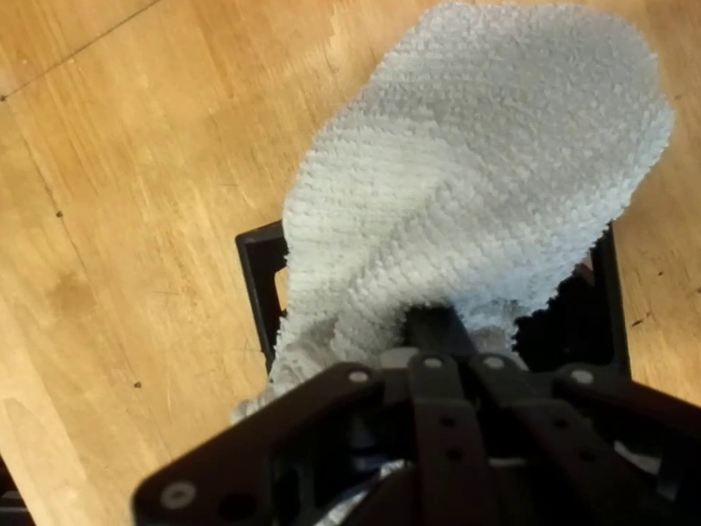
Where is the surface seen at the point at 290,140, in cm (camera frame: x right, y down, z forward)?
(-3.7, -7.6, 33.2)

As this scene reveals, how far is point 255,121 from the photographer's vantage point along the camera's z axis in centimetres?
33.5

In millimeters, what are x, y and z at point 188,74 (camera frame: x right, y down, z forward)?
(-103, -119, 337)

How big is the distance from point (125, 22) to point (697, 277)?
37.5 cm

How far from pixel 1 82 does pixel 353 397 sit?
15.06 inches

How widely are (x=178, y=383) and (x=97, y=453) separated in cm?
9.9

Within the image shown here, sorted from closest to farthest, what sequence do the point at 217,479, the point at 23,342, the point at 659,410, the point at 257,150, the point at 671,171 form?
the point at 217,479 < the point at 659,410 < the point at 671,171 < the point at 257,150 < the point at 23,342

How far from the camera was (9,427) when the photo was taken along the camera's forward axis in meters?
0.42

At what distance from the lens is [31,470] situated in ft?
1.41

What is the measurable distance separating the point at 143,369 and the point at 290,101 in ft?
0.72

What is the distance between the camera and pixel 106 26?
342mm

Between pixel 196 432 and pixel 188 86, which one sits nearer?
pixel 188 86

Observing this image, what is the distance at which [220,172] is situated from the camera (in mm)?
347

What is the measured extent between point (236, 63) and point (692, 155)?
264 mm

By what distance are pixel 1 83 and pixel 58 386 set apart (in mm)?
225

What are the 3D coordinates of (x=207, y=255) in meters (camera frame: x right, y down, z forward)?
(-0.097, -0.005, 0.360)

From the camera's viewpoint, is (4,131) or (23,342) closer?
(4,131)

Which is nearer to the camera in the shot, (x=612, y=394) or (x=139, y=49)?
(x=612, y=394)

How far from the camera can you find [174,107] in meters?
0.34

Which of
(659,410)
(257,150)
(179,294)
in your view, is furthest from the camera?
(179,294)

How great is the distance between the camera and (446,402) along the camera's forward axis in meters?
0.10

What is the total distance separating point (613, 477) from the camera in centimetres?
8.3

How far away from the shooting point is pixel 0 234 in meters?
0.39
